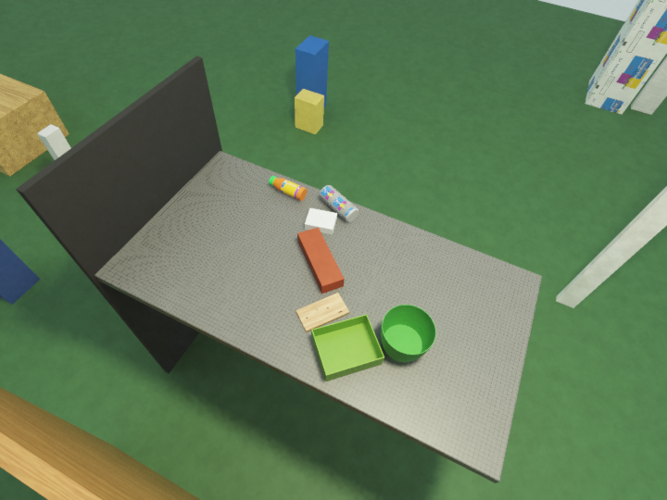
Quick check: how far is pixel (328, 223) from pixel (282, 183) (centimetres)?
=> 21.1
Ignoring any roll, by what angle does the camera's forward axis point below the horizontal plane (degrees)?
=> 54
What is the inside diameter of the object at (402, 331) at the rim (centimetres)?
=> 12.7
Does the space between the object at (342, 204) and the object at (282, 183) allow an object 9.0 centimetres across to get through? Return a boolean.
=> False
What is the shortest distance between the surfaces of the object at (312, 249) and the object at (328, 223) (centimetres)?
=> 1.4
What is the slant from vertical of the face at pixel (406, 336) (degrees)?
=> 90
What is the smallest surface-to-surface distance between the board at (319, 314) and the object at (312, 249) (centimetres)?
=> 1.6
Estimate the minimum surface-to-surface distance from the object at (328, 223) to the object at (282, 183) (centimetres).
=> 5.3
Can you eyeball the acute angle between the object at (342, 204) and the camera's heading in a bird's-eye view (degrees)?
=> 45
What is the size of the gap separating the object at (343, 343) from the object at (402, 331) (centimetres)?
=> 0.9
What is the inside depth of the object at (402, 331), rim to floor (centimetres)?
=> 8.4
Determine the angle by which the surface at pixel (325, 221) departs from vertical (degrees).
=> 90
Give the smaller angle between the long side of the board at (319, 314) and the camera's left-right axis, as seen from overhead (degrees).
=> 27
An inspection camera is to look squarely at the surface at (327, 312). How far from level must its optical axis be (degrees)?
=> 89
